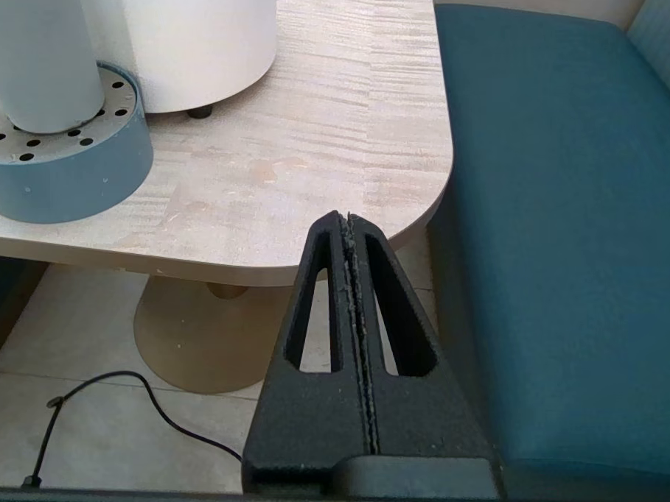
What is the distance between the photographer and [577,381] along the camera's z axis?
590 mm

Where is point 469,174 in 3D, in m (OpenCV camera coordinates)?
(0.226, -0.129, 0.827)

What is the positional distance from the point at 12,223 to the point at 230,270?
144 millimetres

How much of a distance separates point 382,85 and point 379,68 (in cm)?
2.7

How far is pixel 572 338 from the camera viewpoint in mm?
628

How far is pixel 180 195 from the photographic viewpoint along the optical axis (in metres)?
0.317

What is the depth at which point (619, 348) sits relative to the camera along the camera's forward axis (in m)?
0.624

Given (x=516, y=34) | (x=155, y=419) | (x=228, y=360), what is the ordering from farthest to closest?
(x=516, y=34), (x=228, y=360), (x=155, y=419)

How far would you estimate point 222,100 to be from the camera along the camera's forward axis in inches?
14.43

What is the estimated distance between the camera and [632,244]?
740mm

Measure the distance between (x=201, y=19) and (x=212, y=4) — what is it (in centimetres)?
1.2

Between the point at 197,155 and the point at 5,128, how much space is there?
12.1 cm

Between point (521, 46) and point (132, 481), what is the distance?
121.9 centimetres

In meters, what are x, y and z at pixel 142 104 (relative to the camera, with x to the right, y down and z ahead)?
(-0.130, -0.099, 0.316)

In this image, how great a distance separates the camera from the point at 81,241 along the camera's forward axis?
0.283 meters

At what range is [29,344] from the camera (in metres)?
1.003

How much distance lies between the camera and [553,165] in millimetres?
845

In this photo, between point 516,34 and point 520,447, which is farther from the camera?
point 516,34

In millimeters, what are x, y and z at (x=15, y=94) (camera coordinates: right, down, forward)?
(-180, -89, 258)

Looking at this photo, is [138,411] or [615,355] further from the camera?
[138,411]

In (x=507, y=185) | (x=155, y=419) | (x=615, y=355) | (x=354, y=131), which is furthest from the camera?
(x=155, y=419)

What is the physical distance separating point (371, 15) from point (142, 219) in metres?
0.354

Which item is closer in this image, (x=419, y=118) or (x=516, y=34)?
(x=419, y=118)
